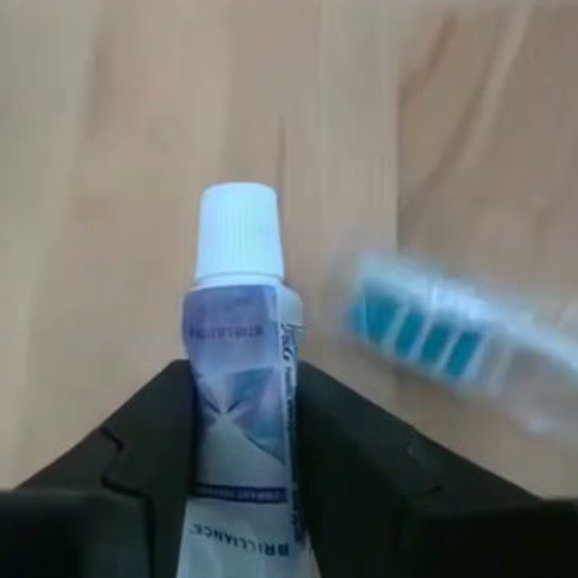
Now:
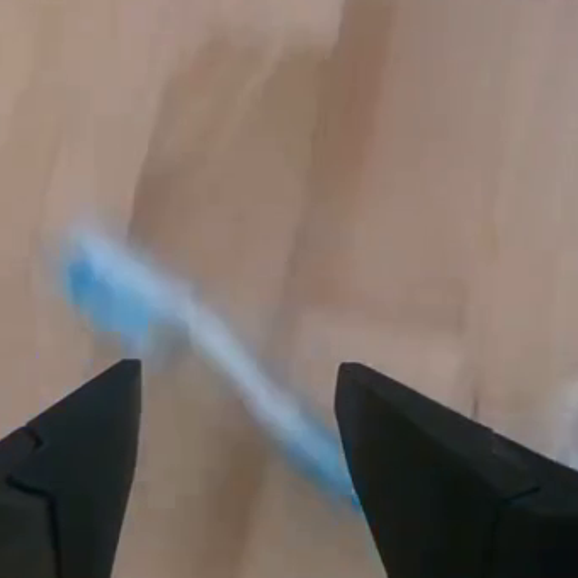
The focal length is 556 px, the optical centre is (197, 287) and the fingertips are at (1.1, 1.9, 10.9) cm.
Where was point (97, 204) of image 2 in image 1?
[354, 234]
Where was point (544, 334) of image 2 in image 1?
out of view
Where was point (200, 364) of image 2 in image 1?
[555, 383]
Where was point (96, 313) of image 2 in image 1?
[406, 343]
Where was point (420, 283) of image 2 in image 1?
out of view
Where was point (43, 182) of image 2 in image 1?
[280, 209]
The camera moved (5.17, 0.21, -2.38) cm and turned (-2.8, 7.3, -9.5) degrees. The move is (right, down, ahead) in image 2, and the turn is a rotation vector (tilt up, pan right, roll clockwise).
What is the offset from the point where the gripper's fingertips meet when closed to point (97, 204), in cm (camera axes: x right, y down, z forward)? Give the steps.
In image 1: (354, 234)
Lens distortion: small
Corrected for the turn = (354, 234) rotated by (2.8, -7.3, 9.5) degrees = (289, 229)
Parallax in x = 289 - 97 = 192 px
Pixels from centre = 289 - 197 = 92 px
Depth = (focal length * move right - pixels from centre * move ahead) / parallax = (556 * 5.17 - 92 * (-2.38)) / 192 = (2874.52 - (-218.96)) / 192 = 3093.48 / 192 = 16.1 cm
Right of the camera = (x - centre x) * depth / focal length = (97 - 197) * 16.1 / 556 = -2.9 cm
Down from the camera = (y - centre y) * depth / focal length = (204 - 287) * 16.1 / 556 = -2.4 cm
From the fingertips = (right, down, depth) - fingertips = (-2.9, -2.4, 16.1) - (1.1, 1.9, 10.9) = (-4.0, -4.3, 5.2) cm
Between the fingers? no
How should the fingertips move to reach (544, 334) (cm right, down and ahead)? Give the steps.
In image 1: out of view, so can't triangulate
Estimated depth ≈ 13.7 cm
Right of the camera ≈ 8.7 cm
Down from the camera ≈ 1.2 cm
From the fingertips = (right, down, depth) - fingertips = (8.7, 1.2, 13.7) - (1.1, 1.9, 10.9) = (7.6, -0.7, 2.8) cm
Between the fingers? no
